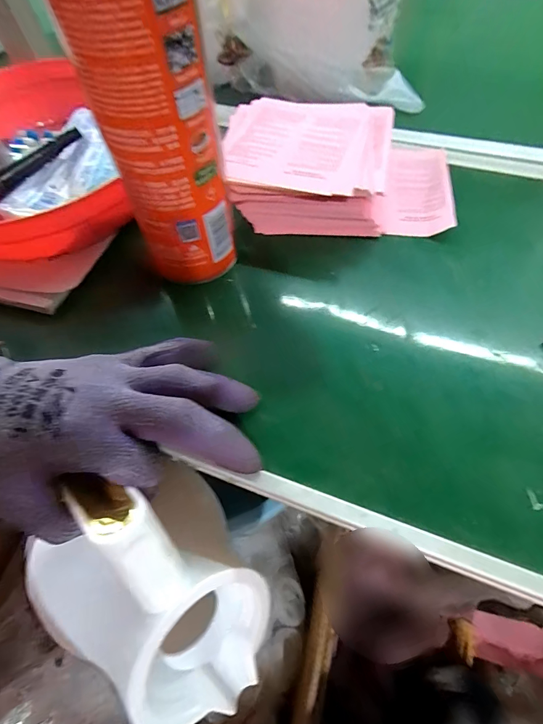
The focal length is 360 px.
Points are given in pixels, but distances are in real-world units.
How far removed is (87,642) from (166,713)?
6.4 cm

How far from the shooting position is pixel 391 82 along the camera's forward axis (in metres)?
0.383

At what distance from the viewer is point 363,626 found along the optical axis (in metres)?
0.450

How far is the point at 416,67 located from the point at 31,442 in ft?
3.281

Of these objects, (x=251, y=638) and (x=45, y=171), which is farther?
(x=45, y=171)

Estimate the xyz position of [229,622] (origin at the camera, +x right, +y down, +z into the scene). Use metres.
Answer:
(-0.027, 0.171, 0.234)

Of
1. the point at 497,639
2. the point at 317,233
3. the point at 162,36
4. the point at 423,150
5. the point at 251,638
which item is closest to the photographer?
the point at 162,36

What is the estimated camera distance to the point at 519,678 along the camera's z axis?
44.5 cm

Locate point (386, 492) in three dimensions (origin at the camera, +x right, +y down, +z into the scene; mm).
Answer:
(62, 70, 190)

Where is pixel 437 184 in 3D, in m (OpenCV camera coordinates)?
(0.146, -0.156, 0.315)

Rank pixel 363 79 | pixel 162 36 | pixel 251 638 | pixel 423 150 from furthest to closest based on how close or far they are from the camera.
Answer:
pixel 363 79, pixel 423 150, pixel 251 638, pixel 162 36

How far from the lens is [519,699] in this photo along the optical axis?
1.428 ft

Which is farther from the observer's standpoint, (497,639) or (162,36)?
(497,639)

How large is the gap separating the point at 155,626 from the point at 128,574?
35 millimetres

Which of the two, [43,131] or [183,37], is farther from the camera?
[43,131]

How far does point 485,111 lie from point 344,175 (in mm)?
893

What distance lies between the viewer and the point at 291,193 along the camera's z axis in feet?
0.858

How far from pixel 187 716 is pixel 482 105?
3.852ft

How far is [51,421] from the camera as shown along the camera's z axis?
17.0cm

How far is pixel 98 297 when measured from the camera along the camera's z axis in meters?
0.278

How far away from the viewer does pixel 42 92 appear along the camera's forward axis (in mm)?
417

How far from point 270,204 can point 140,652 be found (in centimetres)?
28.9

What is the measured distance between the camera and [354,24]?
35.3cm
